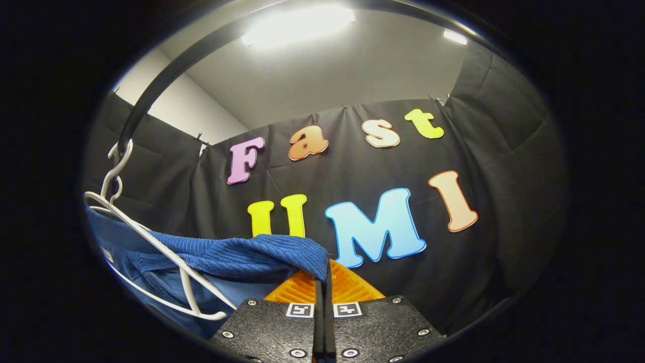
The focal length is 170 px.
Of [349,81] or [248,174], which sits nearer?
[248,174]

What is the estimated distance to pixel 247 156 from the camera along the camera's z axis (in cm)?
96.9

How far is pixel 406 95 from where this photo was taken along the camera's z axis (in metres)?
2.126

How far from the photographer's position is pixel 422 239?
1.751ft

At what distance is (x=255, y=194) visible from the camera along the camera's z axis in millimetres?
851

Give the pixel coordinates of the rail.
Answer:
(151, 96)

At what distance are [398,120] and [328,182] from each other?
23.18 inches

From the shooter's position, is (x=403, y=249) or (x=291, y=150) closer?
(x=403, y=249)

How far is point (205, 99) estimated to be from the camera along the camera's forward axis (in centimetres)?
147.6

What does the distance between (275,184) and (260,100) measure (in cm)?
203.3

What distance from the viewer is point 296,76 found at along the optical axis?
171.4cm

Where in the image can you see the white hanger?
[151, 242]

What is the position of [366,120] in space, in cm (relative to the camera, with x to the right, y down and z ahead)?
(25.3, -43.5, 85.8)

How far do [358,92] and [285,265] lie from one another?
2742 millimetres

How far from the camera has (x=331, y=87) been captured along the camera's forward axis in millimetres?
2025

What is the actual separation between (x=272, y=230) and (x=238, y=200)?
0.315 m

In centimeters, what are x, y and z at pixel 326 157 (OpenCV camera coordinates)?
(2.0, -16.7, 84.1)

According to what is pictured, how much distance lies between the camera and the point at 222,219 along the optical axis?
79.7 cm

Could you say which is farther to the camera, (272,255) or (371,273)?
(371,273)
